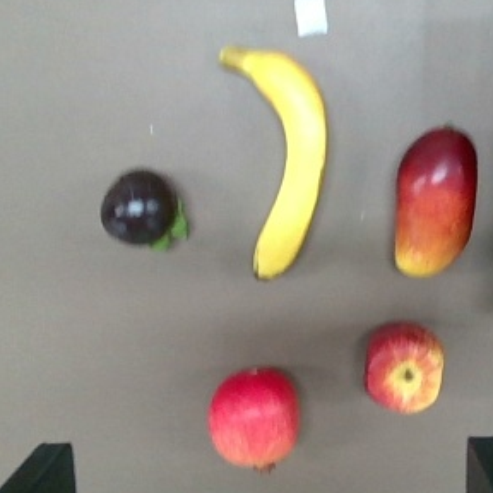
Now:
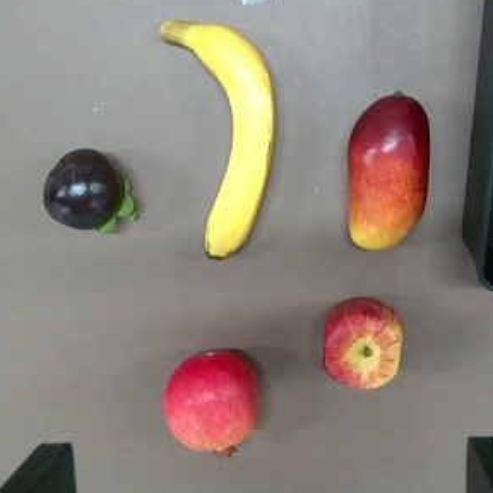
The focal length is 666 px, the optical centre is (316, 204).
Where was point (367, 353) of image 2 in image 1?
[409, 377]
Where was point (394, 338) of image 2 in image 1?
[436, 363]
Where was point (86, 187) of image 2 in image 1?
[143, 206]
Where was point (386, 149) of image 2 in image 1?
[434, 180]
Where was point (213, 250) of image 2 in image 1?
[261, 271]
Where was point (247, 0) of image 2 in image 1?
[303, 29]
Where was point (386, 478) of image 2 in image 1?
out of view
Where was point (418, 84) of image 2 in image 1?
[466, 116]
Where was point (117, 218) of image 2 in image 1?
[170, 236]
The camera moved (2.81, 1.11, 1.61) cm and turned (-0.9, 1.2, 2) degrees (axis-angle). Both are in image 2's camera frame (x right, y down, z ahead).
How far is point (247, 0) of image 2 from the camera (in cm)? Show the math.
In image 1: (303, 29)
Lens distortion: small
With the camera's turn undone = (303, 29) rotated by (0.9, -1.2, -2) degrees = (283, 18)
Shift in x = 283 - 247 = 36 px
Pixels from centre = 283 - 316 = -33 px
Depth = (focal length * move right - pixels from centre * move ahead) / shift = (666 * 2.81 - (-33) * 1.61) / 36 = (1871.46 - (-53.13)) / 36 = 1924.59 / 36 = 53.5 cm
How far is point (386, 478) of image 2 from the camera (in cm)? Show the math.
In image 1: out of view, so can't triangulate
Depth by eye ~ 59.4 cm
